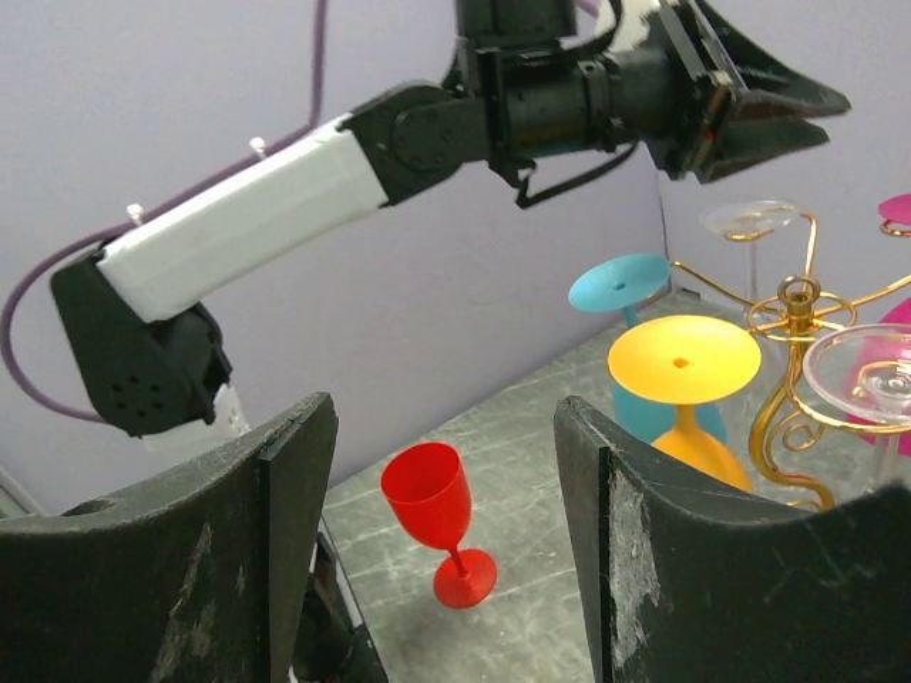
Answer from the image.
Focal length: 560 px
How far are you from the yellow goblet? Measure from the fingertips.
Answer: 19 cm
